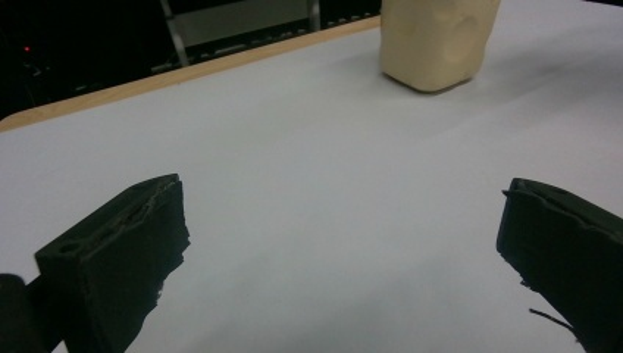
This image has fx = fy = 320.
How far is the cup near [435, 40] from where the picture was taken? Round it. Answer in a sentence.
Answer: From the viewpoint of this photo, the cup near [435, 40] is 27 centimeters away.
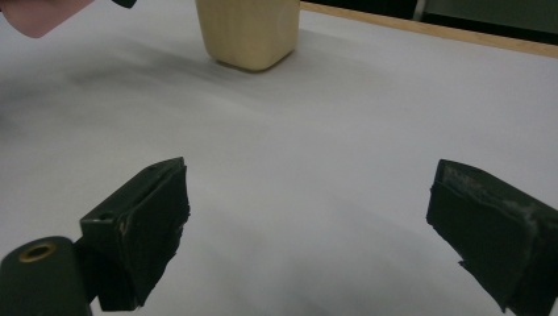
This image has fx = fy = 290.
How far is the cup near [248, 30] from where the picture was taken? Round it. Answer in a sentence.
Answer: From the viewpoint of this photo, the cup near [248, 30] is 26 centimeters away.
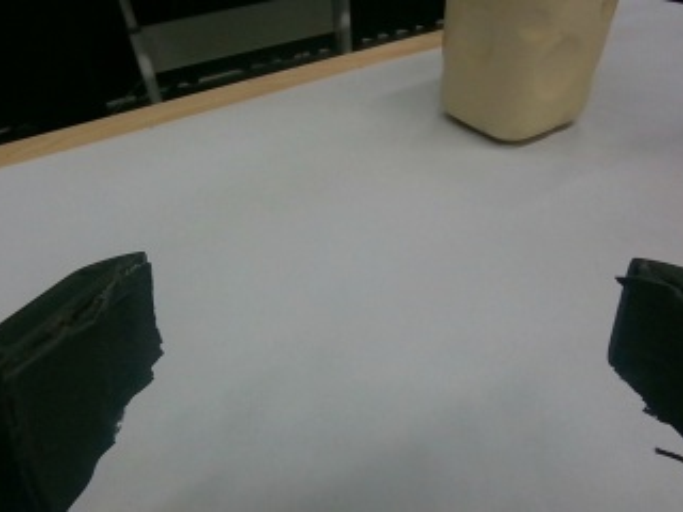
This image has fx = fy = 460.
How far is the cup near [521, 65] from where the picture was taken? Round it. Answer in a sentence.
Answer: From the viewpoint of this photo, the cup near [521, 65] is 27 centimeters away.
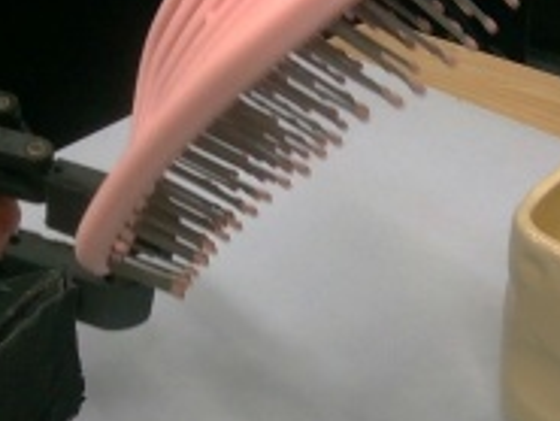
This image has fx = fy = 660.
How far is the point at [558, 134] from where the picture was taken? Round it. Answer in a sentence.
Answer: From the viewpoint of this photo, the point at [558, 134] is 46 centimeters away.
